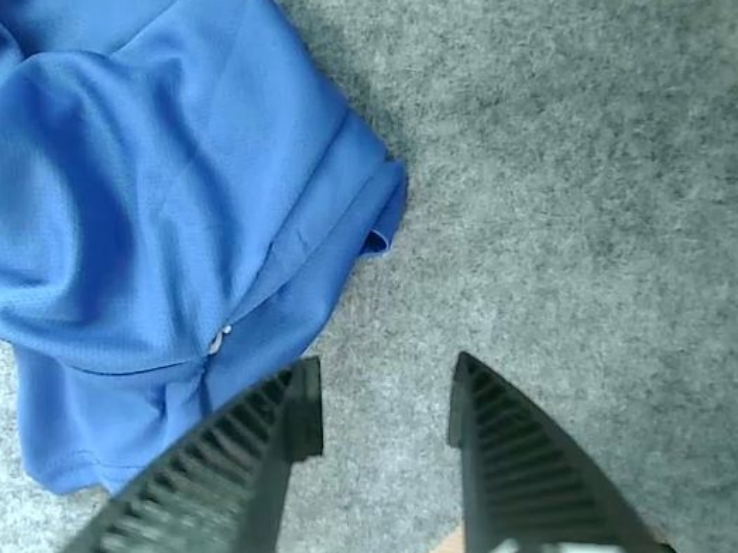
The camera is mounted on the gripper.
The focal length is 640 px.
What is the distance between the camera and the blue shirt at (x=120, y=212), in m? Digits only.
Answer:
0.202
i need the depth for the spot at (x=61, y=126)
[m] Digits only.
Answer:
0.198
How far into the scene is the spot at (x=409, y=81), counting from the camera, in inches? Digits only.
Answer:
8.8
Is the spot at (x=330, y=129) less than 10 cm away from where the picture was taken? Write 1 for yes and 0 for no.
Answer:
0
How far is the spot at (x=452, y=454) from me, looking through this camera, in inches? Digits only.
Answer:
9.6
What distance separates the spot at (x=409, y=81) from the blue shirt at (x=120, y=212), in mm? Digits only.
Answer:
107
